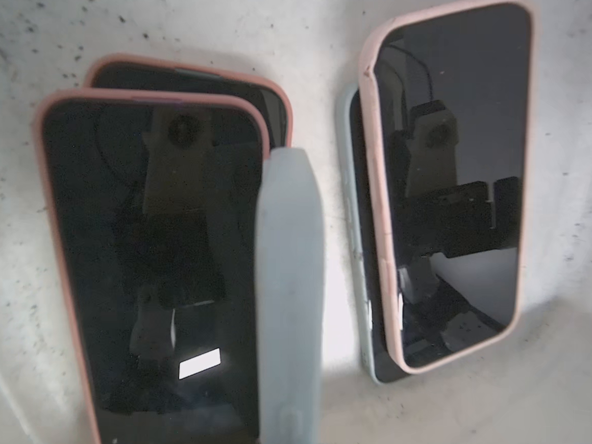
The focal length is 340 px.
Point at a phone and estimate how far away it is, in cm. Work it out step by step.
Location: (445, 65)
Edge pixels: (437, 365), (447, 5)
Size in the image = √((447 - 437)² + (365 - 5)²) = 360 px
Real size ≈ 15.1 cm
Depth = focal length · real size / size in the image = 340 · 15.1 / 360 = 14.3 cm
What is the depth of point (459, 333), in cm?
17.8
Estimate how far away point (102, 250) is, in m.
0.121
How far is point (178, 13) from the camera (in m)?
0.117
